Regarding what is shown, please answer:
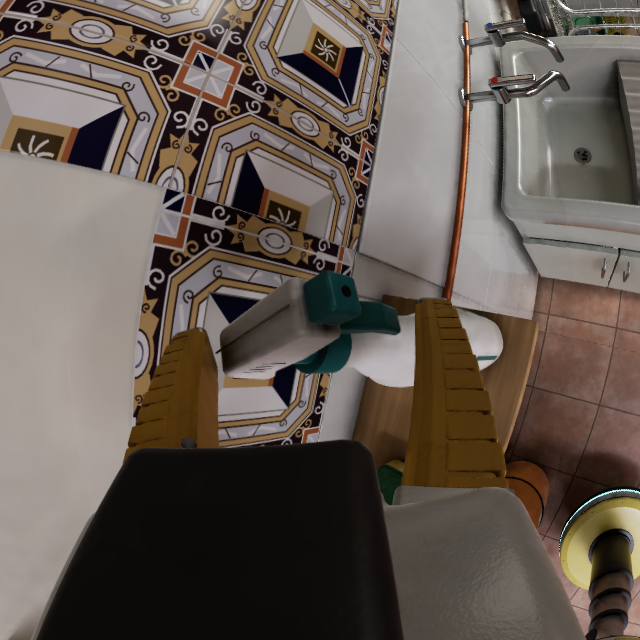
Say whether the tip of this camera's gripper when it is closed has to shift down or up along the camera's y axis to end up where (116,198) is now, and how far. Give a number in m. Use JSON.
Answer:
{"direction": "up", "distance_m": 0.097}

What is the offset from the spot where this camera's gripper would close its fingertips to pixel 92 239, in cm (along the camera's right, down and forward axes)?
(-15.6, -6.6, 1.5)

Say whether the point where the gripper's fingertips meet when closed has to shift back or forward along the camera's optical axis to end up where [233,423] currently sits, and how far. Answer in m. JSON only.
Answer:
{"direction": "forward", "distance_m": 0.124}

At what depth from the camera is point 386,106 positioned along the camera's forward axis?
1.169ft

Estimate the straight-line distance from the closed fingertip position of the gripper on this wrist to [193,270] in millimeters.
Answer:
130

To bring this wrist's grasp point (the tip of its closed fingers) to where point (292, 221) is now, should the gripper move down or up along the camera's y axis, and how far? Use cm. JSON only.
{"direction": "up", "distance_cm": 10.4}

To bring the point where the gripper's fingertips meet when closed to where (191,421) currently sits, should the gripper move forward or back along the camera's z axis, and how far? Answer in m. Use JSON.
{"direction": "back", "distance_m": 0.076}

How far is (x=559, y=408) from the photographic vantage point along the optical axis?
1130mm

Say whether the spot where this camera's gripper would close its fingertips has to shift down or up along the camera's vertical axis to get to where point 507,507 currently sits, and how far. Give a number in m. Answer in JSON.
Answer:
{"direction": "down", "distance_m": 0.020}

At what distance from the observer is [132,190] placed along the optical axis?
0.644 ft

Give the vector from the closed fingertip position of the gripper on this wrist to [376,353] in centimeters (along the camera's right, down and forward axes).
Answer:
(3.9, 1.1, 2.7)

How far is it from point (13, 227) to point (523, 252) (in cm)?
124.6

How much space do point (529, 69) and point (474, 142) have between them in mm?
484

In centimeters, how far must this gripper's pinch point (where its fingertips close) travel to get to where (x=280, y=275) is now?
14.6

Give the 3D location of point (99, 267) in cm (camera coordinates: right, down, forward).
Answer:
(-15.7, -3.7, 19.2)

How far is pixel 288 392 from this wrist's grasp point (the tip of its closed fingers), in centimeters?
18.2

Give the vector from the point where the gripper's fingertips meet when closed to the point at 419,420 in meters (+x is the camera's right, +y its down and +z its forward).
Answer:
(0.031, 0.018, -0.088)

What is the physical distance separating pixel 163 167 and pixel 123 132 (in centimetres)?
4.4

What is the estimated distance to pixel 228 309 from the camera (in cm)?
27.1

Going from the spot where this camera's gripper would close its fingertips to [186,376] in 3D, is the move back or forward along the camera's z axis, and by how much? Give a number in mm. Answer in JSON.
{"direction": "back", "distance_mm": 52}
